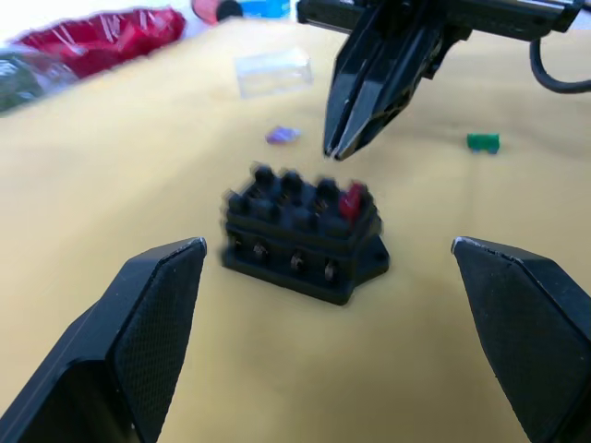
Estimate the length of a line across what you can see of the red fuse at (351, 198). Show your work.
Physical size ≈ 1.6 cm
Opposite edges: (346, 219), (355, 182)
Size in pixels = √((355 − 346)² + (219 − 182)²) = 38 px
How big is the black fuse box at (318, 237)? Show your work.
Physical size ≈ 7.4 cm
Opposite edges: (226, 220), (386, 251)
Size in pixels = √((386 − 226)² + (251 − 220)²) = 163 px
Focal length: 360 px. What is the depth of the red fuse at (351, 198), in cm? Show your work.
Distance from the camera = focal length × physical size / size in pixels = 360 × 1.6 / 38 = 15.2 cm
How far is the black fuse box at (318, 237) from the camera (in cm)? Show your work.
Distance from the camera = focal length × physical size / size in pixels = 360 × 7.4 / 163 = 16.3 cm
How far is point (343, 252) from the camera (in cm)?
14.5
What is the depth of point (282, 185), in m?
0.170
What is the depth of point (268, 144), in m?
0.261
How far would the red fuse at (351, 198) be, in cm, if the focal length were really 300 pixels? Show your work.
Distance from the camera = focal length × physical size / size in pixels = 300 × 1.6 / 38 = 12.6 cm
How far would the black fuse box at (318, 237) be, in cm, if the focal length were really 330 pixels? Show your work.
Distance from the camera = focal length × physical size / size in pixels = 330 × 7.4 / 163 = 15.0 cm
